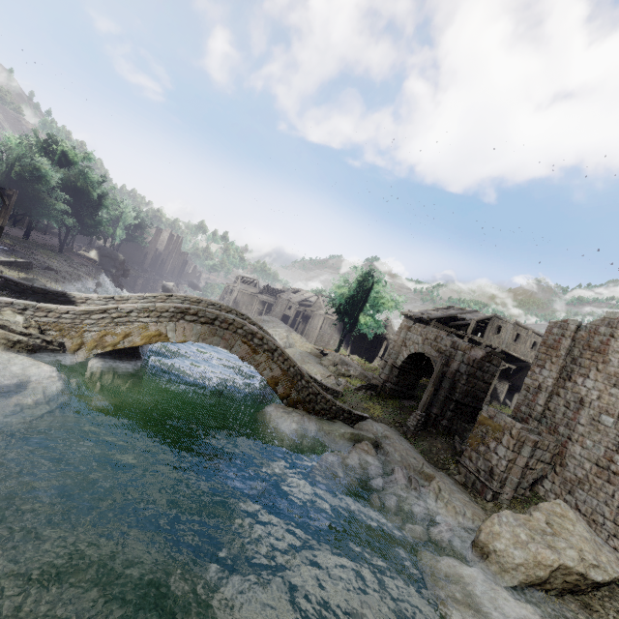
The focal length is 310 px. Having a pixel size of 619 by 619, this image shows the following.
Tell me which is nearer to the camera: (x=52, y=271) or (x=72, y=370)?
(x=72, y=370)

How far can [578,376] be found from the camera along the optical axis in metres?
14.5

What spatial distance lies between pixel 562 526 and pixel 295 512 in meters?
8.80

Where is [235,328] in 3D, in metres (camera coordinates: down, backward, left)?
(0.93, -15.34, 3.67)

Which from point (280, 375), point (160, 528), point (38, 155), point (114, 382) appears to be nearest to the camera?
point (160, 528)

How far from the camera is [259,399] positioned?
61.9ft

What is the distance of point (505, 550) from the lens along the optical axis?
9641 millimetres

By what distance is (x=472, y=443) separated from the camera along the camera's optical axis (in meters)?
15.2

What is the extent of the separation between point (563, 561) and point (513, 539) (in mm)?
1274

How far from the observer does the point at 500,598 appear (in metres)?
8.72

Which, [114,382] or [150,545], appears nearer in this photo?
[150,545]

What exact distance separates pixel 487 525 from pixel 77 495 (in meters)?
12.4

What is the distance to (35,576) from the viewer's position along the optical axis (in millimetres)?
6191

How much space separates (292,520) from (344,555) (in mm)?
1902

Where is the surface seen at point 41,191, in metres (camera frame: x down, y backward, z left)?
(-9.91, -26.09, 22.63)

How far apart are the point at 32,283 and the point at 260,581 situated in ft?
57.2

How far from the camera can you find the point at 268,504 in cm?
1065

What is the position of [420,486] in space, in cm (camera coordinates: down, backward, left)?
(787, -1373, -491)

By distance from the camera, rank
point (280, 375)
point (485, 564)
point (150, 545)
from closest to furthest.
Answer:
1. point (150, 545)
2. point (485, 564)
3. point (280, 375)

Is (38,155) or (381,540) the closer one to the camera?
(381,540)

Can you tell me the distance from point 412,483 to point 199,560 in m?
9.18

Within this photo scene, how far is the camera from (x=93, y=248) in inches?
1964

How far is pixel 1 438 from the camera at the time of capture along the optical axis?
28.9ft
